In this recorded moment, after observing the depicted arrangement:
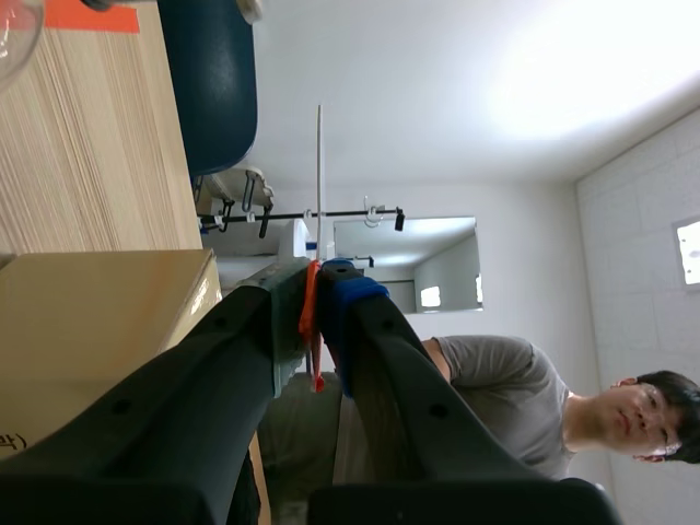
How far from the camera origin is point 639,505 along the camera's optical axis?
233.0cm

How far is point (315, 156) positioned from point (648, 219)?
174.5cm

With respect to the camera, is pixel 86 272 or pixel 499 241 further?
pixel 499 241

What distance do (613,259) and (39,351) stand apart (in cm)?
278.1

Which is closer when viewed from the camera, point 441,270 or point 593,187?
point 593,187

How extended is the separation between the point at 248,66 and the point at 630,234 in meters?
2.374

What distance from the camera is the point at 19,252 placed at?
22.8 centimetres

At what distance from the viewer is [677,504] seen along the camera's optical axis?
208.1 centimetres

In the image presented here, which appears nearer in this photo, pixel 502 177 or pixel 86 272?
pixel 86 272

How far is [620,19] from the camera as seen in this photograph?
1.304 metres

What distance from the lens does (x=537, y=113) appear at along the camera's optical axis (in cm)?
187.3

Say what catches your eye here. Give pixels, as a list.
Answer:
- thin white paddle [318, 176]

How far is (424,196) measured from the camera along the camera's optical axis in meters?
2.739

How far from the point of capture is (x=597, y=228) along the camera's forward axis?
255.2 centimetres

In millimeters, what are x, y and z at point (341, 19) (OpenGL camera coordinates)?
(-44, 727, -1277)

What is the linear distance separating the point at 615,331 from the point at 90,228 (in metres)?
2.764

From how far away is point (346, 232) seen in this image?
113.70 inches

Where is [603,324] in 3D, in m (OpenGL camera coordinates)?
(1.479, -0.385, -2.539)
